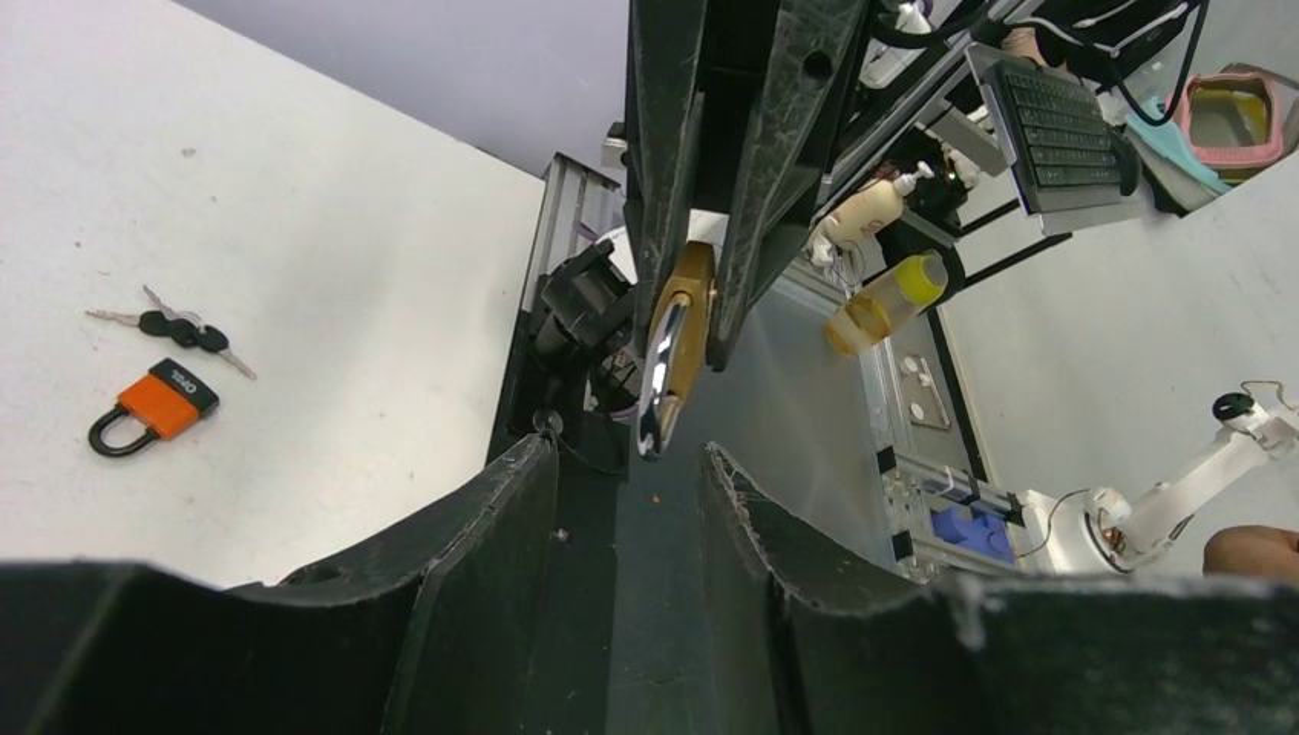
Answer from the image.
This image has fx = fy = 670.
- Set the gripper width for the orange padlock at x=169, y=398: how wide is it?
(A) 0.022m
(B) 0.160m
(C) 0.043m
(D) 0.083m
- C
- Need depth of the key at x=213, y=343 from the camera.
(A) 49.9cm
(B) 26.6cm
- A
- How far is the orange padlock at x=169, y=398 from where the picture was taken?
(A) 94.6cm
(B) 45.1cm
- B
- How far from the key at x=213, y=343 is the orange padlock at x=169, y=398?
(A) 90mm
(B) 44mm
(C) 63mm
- C
